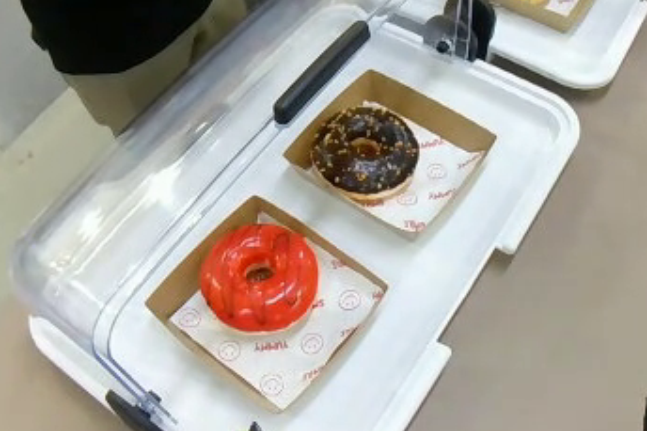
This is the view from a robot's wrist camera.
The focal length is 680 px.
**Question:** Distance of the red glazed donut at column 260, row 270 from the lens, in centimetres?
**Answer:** 51.8 centimetres

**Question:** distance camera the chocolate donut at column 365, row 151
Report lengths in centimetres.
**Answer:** 58.5 centimetres

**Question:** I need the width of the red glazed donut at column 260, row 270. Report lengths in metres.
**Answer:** 0.090 metres

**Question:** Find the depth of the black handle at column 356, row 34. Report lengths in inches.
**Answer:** 16.6 inches

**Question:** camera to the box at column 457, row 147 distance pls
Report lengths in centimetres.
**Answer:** 62.0 centimetres

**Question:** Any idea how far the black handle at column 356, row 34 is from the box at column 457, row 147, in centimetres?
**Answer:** 22.1 centimetres

